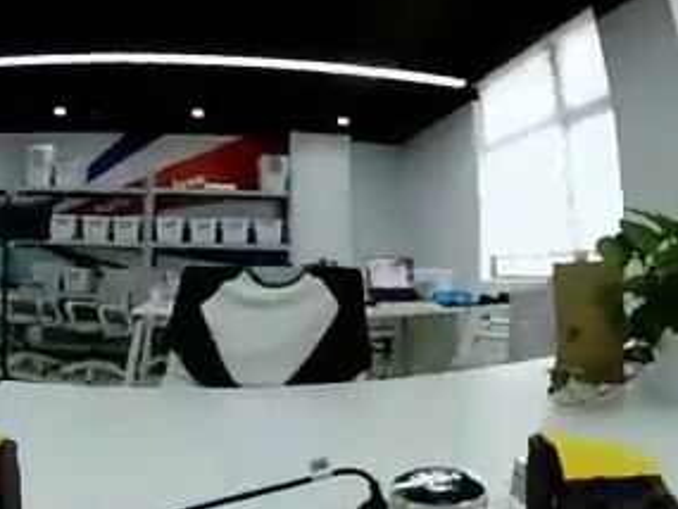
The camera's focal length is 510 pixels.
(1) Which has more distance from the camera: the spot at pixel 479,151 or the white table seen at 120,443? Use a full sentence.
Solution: Of the pair the white table seen at 120,443 and the spot at pixel 479,151, the one farther out is the spot at pixel 479,151.
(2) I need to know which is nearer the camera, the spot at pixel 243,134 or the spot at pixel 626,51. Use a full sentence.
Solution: Of the spot at pixel 243,134 and the spot at pixel 626,51, the lower depth value goes to the spot at pixel 626,51.
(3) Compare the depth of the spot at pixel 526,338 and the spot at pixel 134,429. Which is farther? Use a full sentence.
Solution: As for the spot at pixel 526,338 and the spot at pixel 134,429, the farther away is the spot at pixel 526,338.
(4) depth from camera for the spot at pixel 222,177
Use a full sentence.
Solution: The spot at pixel 222,177 lies at roughly 5.20 m from the camera.
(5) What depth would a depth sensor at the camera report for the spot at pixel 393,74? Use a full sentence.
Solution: The estimated depth of the spot at pixel 393,74 from the camera is 3.88 m.
